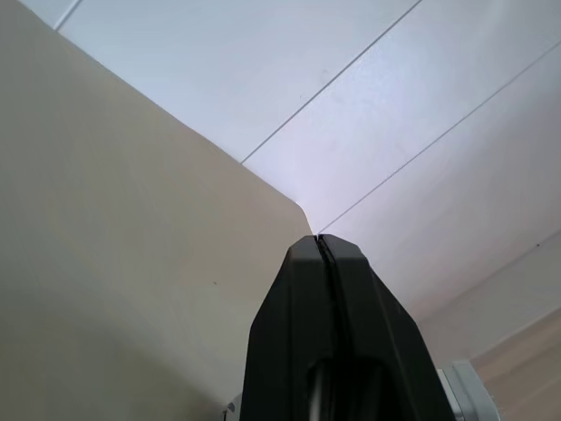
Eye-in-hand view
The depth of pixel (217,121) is 68cm.
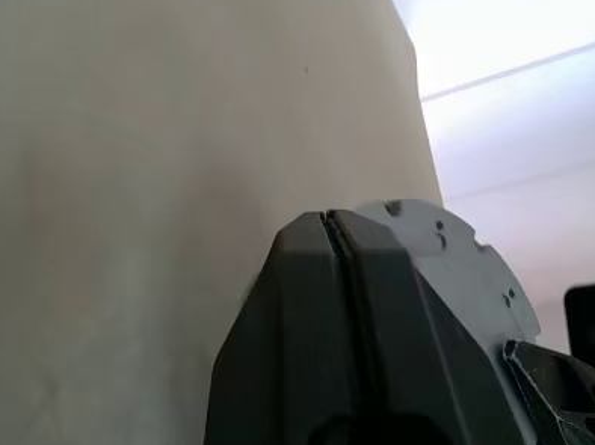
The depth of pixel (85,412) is 11cm.
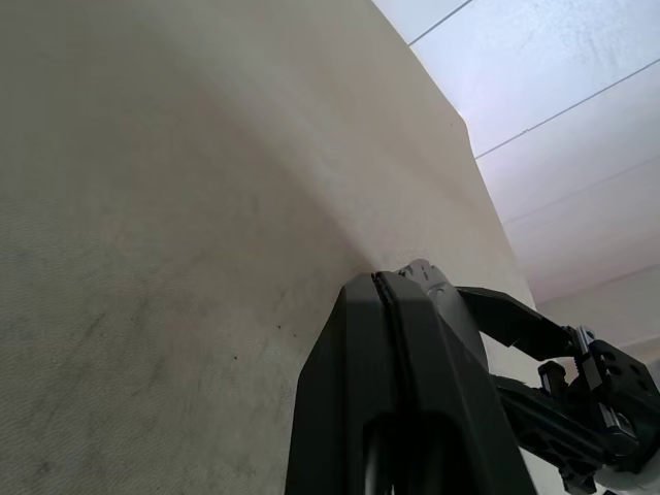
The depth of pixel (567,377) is 24cm.
